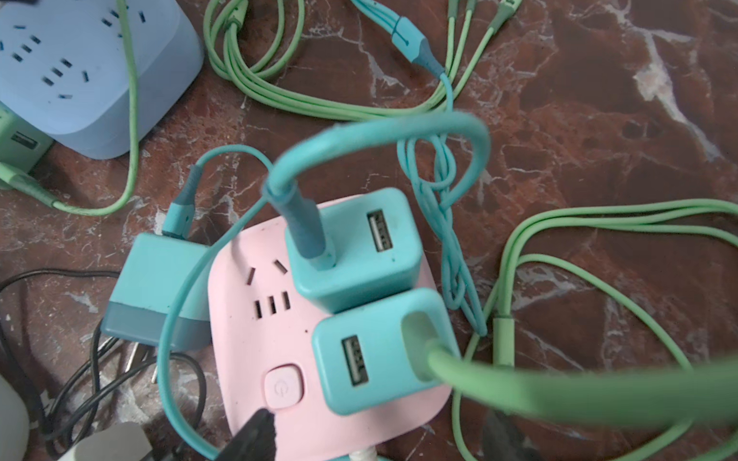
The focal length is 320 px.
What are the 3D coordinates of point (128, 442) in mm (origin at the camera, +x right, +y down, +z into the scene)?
(-107, 88, 144)

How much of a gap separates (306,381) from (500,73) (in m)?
0.195

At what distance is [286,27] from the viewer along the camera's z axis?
21.7 cm

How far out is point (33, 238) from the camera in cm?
19.0

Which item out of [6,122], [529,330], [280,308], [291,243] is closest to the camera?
[291,243]

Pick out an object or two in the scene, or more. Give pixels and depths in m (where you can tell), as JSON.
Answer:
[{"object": "green cable", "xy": [625, 386]}, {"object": "blue socket", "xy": [75, 47], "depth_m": 0.180}]

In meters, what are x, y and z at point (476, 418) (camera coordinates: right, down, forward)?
(0.052, 0.085, 0.153)

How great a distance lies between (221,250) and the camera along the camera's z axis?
5.91 inches

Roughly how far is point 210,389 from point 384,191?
0.443 feet

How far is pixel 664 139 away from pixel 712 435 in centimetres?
14.3

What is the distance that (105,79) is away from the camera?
0.174m

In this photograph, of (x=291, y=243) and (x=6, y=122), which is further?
(x=6, y=122)

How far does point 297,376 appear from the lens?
13.3 cm

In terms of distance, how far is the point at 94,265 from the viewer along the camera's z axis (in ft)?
0.603

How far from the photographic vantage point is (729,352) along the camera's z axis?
15.4cm

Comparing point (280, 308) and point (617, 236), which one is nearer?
point (280, 308)

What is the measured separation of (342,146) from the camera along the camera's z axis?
0.051 metres

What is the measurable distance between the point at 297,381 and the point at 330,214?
7.2cm
